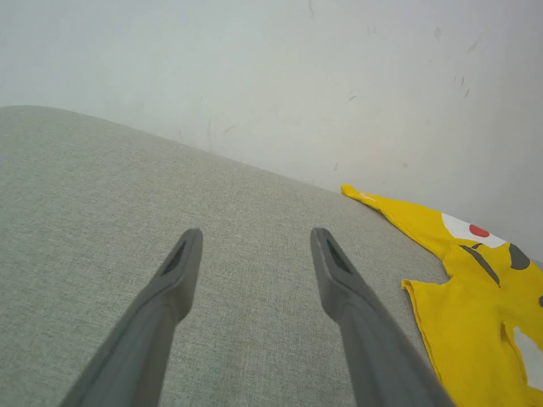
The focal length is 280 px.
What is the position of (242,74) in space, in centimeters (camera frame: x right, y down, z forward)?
(-5.0, -22.0, 46.9)

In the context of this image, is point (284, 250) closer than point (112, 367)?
No

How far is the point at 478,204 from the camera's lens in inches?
22.33

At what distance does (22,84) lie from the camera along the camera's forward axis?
497 millimetres

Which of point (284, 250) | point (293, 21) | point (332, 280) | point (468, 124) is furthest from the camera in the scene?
point (468, 124)

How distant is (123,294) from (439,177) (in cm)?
56.8

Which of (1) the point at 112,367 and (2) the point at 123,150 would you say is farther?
(2) the point at 123,150

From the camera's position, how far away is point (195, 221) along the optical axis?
25.1 centimetres

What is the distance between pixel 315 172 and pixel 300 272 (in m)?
0.35

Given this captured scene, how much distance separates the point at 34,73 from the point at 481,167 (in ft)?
2.81

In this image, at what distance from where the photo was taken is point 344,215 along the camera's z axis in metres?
0.35

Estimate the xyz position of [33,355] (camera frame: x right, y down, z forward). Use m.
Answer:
(-0.124, 0.079, 0.137)

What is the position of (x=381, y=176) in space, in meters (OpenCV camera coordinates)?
(0.216, -0.052, 0.551)

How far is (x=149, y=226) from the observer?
23.0cm

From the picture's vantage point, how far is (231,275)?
0.696ft

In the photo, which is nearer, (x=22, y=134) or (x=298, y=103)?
(x=22, y=134)

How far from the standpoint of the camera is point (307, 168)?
1.814ft

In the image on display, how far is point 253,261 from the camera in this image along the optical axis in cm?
23.0

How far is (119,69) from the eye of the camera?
1.563 feet

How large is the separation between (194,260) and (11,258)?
0.17 m

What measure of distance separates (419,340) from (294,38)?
1.426 feet

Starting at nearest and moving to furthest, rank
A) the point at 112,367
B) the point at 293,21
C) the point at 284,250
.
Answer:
the point at 112,367
the point at 284,250
the point at 293,21

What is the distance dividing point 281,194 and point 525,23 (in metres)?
0.46
